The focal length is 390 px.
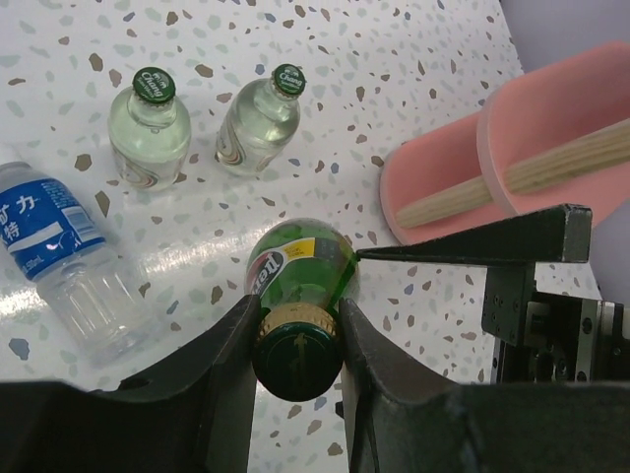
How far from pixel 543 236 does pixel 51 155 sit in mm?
423

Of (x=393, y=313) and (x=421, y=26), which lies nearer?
(x=393, y=313)

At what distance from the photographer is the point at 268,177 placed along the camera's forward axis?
0.466 m

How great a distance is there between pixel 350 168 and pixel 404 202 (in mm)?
85

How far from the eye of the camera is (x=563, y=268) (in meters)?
0.681

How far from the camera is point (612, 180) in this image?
439 millimetres

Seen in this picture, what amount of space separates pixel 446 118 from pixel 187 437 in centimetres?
64.0

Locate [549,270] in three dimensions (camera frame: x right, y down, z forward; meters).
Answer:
(0.399, 0.054, 0.664)

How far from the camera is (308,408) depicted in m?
0.438

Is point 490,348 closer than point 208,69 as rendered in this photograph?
No

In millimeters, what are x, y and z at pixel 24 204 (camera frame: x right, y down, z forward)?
(-238, -28, 304)

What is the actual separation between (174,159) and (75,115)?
15.0 cm

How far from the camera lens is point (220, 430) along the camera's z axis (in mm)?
84

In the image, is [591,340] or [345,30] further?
[345,30]

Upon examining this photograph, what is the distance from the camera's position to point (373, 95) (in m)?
0.560

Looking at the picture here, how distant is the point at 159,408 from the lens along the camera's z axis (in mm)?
53

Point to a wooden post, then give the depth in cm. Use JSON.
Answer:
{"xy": [512, 177], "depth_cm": 34.9}

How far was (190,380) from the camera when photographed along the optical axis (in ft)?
0.235
